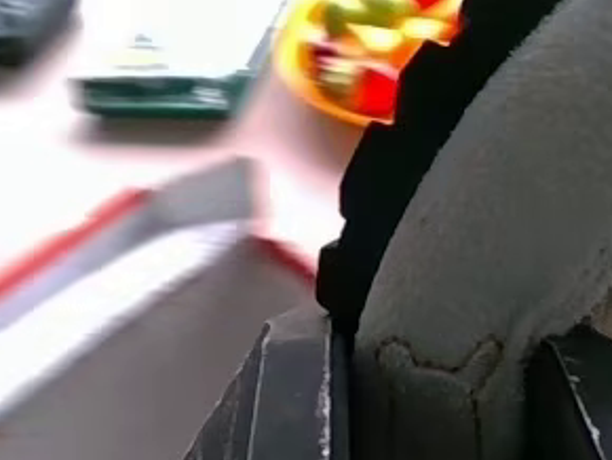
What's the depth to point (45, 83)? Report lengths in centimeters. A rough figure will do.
60 cm
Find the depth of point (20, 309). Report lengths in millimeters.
324 mm
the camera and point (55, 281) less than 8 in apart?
no
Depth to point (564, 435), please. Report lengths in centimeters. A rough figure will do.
7 cm
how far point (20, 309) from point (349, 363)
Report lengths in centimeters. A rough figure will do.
26 cm
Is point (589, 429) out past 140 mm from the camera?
no
